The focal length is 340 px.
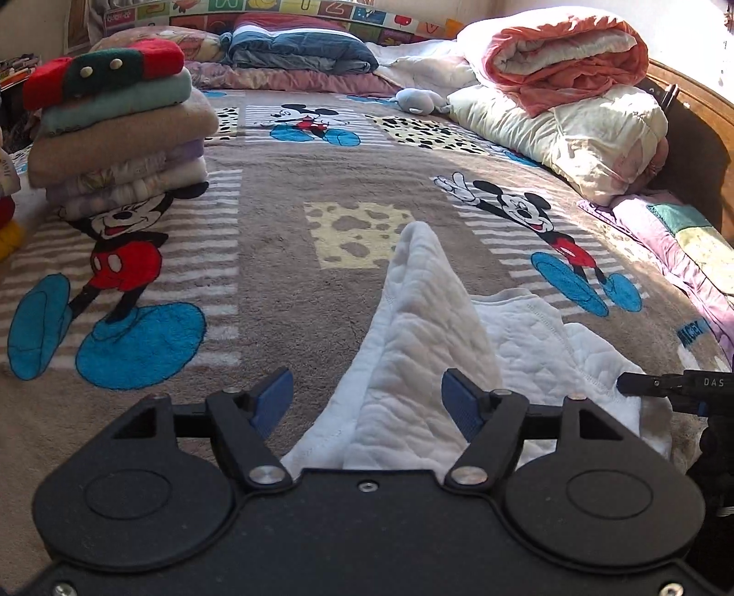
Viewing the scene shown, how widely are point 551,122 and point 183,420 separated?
0.932 meters

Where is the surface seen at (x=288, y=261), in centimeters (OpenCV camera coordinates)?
(-7.4, -3.2, 31.0)

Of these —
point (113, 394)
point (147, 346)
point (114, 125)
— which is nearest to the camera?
point (113, 394)

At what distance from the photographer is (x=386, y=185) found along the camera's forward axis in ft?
1.557

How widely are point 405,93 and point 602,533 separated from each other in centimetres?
110.5

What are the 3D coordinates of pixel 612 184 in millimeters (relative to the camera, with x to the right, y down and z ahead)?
(581, -266, 628)

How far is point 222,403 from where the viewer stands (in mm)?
86

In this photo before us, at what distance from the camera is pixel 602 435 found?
2.77 inches

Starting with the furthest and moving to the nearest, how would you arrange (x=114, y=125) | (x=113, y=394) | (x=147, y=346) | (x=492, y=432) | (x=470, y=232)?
(x=470, y=232)
(x=114, y=125)
(x=147, y=346)
(x=113, y=394)
(x=492, y=432)

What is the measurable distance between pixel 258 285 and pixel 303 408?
119 mm

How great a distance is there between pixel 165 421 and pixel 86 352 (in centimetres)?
19.6

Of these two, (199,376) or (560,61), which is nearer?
(199,376)

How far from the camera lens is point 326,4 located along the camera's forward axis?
1119mm

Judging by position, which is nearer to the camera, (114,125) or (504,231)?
(114,125)

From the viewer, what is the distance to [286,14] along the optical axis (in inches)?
42.40

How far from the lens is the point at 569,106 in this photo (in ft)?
2.206

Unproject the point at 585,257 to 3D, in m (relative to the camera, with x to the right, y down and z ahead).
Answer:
(0.340, -0.060, 0.456)

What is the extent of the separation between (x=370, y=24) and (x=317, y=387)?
1694 mm

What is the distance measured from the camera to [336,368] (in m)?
0.233

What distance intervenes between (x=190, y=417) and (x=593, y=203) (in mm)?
866

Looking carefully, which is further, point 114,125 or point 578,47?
point 578,47

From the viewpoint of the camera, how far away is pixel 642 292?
42.2cm

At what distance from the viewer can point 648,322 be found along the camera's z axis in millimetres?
359
